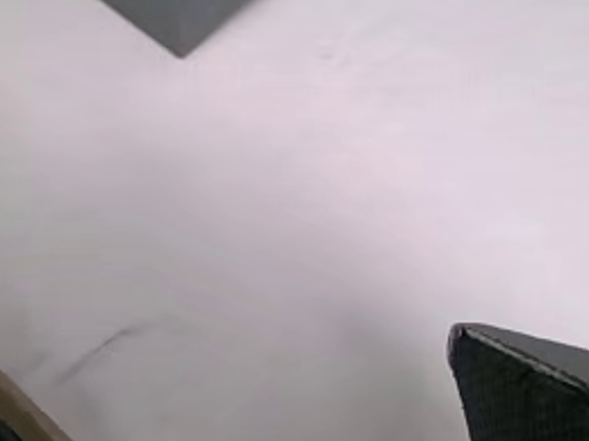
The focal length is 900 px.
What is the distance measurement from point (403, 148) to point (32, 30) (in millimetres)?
84

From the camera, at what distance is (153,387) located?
15.7 cm

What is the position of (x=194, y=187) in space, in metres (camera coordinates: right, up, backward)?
(-0.020, 0.007, -0.183)

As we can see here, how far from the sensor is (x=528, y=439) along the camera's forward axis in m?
0.09

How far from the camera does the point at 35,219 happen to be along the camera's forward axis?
0.559 feet

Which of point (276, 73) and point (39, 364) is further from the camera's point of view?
point (276, 73)

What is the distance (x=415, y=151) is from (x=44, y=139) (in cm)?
7.8

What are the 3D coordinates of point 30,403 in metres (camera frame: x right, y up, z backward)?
(-0.046, -0.032, -0.150)

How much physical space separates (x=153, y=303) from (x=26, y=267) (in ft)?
0.08

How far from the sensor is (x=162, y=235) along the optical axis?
0.17 m

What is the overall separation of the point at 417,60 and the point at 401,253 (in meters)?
0.05

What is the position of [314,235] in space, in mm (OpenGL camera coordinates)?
(4, -3, -183)

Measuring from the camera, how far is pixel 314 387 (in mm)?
163

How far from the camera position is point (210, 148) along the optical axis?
0.19 metres

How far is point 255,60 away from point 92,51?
3.6 cm

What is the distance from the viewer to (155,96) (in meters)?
0.19

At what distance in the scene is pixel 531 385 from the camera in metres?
0.09

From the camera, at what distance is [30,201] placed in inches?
6.77

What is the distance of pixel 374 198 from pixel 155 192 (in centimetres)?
4.5
